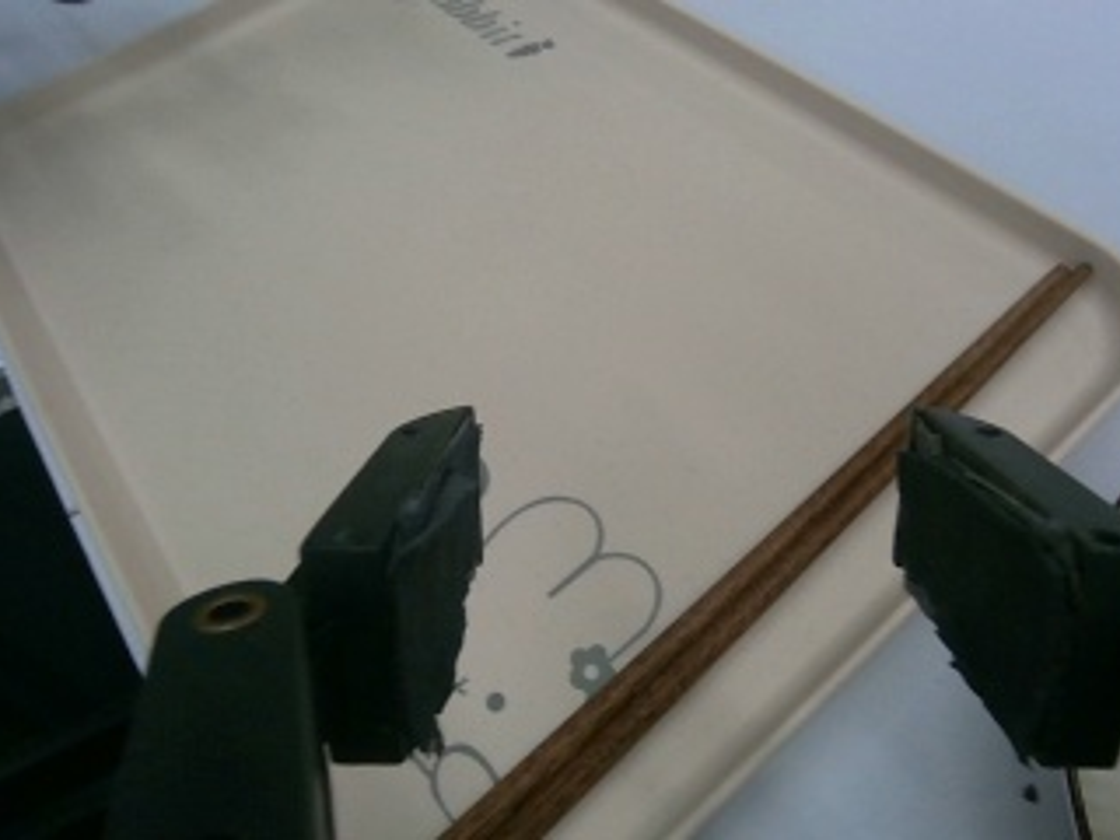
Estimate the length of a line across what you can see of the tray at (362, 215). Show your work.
Real size ≈ 27.2 cm
Opposite edges: (91, 547), (832, 94)
Apparent size = √((832 - 91)² + (547 - 94)²) = 868 px
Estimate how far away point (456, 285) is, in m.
0.252
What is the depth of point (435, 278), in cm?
25.5
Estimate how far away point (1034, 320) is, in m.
0.217
